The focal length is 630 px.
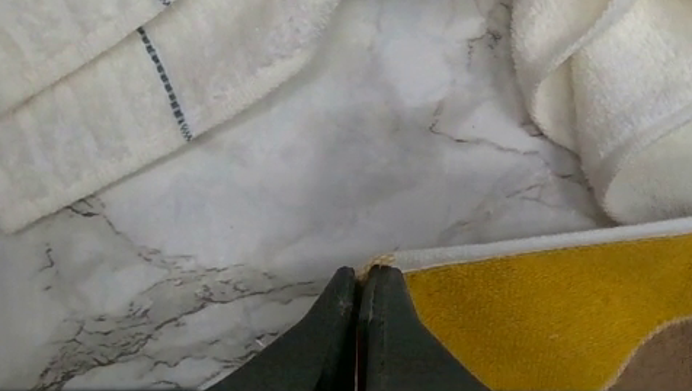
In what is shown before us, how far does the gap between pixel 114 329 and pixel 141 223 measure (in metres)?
0.04

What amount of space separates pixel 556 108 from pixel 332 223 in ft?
0.28

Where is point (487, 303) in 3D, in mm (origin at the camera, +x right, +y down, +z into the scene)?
(43, 33, 189)

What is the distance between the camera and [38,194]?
0.668ft

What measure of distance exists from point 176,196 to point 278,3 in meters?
0.07

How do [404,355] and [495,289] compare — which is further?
[495,289]

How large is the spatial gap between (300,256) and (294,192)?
2.1 cm

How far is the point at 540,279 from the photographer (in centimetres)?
19.1

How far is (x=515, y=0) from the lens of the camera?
0.20 m

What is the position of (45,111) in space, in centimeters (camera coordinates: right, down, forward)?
(-9.5, -2.7, 20.8)

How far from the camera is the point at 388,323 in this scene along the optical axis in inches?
4.13

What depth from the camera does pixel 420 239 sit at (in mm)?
209

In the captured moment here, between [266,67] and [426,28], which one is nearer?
[266,67]

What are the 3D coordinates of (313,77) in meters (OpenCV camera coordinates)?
(-0.010, -0.039, 0.211)

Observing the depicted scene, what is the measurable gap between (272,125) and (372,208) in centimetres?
4.3

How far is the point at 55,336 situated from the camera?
205 mm

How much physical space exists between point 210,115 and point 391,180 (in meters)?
0.06

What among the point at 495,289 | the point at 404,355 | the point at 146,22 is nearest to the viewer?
the point at 404,355

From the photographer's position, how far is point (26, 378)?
20.4cm

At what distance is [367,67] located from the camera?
212 mm

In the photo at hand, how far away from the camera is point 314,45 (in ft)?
0.64

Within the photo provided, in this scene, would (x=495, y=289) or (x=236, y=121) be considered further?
(x=236, y=121)

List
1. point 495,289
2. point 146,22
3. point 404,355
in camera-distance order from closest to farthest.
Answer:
point 404,355
point 495,289
point 146,22
